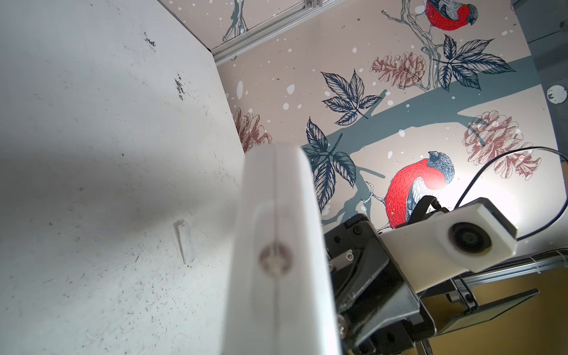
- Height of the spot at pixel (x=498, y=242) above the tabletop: 337 mm
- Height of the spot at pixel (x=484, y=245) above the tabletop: 332 mm
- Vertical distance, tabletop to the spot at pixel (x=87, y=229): 0 mm
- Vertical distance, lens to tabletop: 247 mm
